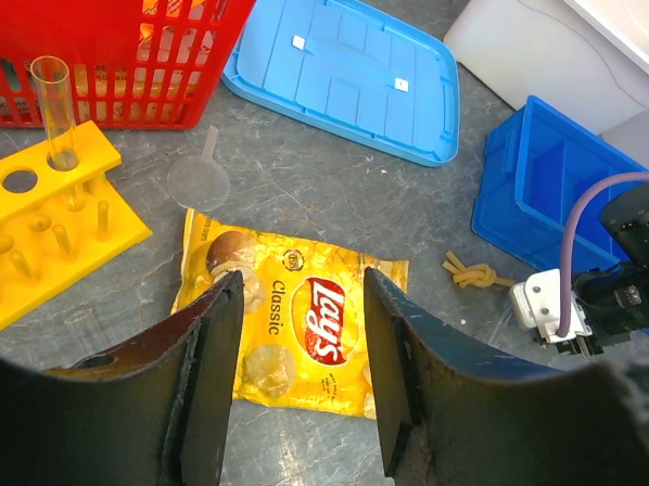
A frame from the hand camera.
Query: quick check: the red basket at (25, 13) left or right of the tool tip
Result: left
Query: Is the chips bag at (303, 349) still farther away than 21 cm along the line the tool tip is pointing? Return a boolean.
Result: false
Query: Fingertips to the yellow test tube rack at (42, 237), what's the distance?
Result: 30.2 cm
Query: How far past the fingertips, in the pointing direction, is the red basket at (25, 13)?
Result: 19.6 cm
